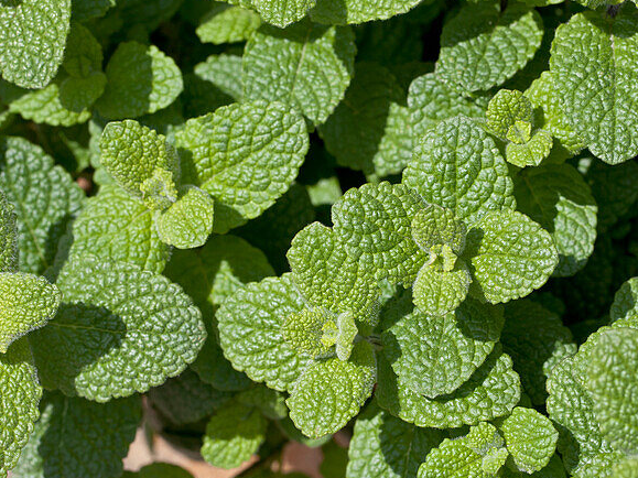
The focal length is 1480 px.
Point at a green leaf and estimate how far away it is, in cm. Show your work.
Pixel: (116, 330)
Edge pixels: (32, 348), (199, 315)
Size in pixels = sqrt((199 - 32)^2 + (348 - 315)^2) = 170 px
Real size ≈ 3.2 cm
Distance from the camera = focal length * real size / size in pixels = 1480 * 3.2 / 170 = 27.9 cm
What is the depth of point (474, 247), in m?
0.28
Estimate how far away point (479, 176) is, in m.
0.28
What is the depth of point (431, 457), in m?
0.28
